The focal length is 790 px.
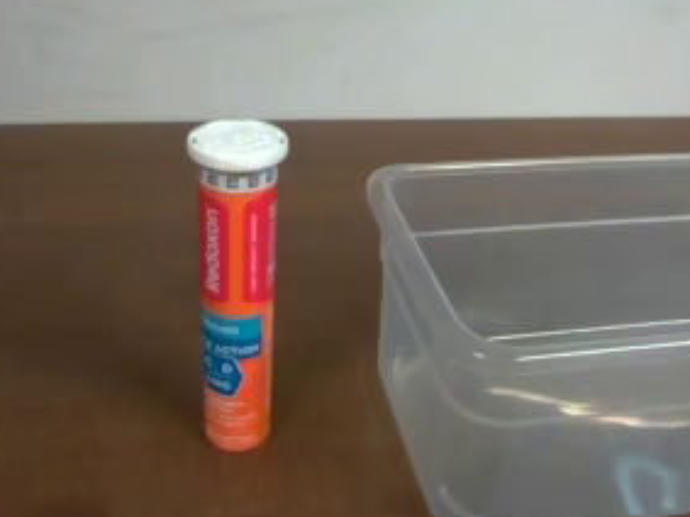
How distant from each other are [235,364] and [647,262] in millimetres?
214

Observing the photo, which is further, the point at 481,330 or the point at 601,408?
the point at 481,330

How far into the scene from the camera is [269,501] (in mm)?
315

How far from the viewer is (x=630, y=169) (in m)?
0.362

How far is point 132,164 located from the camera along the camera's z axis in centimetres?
54.9

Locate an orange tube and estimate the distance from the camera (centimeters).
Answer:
(235, 281), 29.0 centimeters

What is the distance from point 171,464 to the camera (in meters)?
0.328

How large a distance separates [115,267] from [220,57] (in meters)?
0.226

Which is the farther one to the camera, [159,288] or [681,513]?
[159,288]

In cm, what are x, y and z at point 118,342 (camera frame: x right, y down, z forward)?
(-11.0, 4.0, 38.9)

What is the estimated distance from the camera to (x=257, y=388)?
0.324m

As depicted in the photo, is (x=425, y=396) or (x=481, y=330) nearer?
(x=425, y=396)

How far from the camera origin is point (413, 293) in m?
0.276

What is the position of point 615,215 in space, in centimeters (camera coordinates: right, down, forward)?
(12.9, -2.0, 37.3)

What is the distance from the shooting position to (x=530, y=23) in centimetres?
63.2

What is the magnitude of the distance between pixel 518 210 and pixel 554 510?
13.0 cm

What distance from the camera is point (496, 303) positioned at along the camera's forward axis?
387 millimetres

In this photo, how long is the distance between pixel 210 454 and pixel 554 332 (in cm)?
18.4
